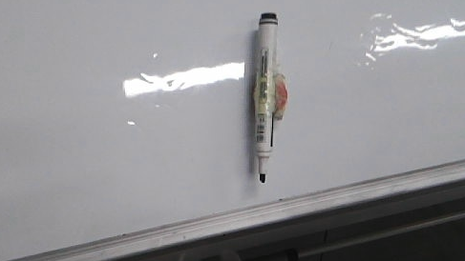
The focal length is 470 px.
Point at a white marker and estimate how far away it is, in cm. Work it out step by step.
Position in the image: (264, 95)
Edge pixels: (262, 182), (266, 12)
Size in pixels = sqrt((266 - 262)^2 + (182 - 12)^2) = 170 px
Physical size: about 13.4 cm
Depth = focal length * physical size / size in pixels = 470 * 13.4 / 170 = 37.0 cm
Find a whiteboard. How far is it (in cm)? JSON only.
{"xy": [77, 107], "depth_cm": 36.4}
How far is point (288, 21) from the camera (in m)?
0.395
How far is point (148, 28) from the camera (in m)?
0.371
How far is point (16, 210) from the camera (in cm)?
36.1
